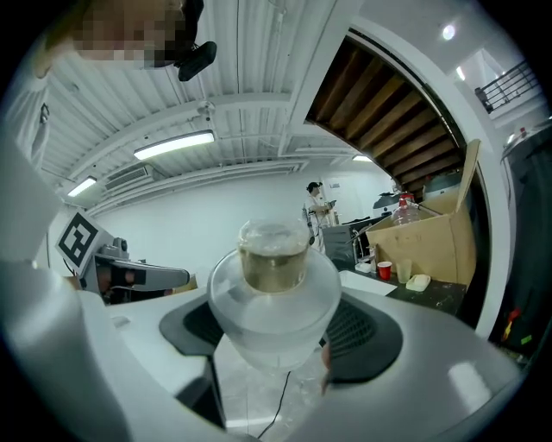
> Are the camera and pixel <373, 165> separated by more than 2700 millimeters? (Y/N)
Y
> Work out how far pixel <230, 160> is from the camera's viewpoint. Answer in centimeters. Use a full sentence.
Looking through the camera, pixel <230, 160> is about 256.2 centimeters away.
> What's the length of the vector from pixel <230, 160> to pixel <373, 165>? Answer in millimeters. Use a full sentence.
The direct distance between pixel <230, 160> and pixel <373, 165> works out to 4519 millimeters.
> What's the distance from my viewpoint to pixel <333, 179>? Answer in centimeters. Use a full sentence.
Pixel <333, 179> has a depth from the camera of 323.2 centimeters.
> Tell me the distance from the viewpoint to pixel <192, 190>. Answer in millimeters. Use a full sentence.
The camera sees pixel <192, 190> at a depth of 2547 millimeters.
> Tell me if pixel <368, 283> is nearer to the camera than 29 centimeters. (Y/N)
N
